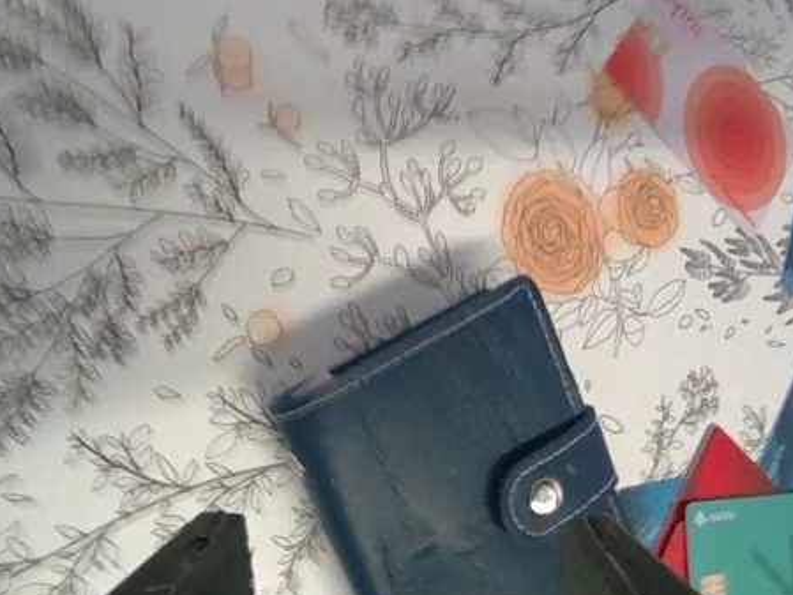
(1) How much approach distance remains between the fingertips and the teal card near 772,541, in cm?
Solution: Roughly 12.5 centimetres.
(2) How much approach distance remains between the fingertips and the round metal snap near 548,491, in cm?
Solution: Roughly 8.3 centimetres.
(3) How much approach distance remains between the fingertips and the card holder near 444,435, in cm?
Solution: Roughly 8.4 centimetres.
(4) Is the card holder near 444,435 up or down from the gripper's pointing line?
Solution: The gripper should go down.
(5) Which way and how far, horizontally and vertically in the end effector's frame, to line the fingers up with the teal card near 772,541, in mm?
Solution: It's 125 millimetres to the right and 117 millimetres down.
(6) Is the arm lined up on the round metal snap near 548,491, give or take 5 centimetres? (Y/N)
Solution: N.
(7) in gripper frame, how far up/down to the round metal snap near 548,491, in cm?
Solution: You'd move 6.0 centimetres down.
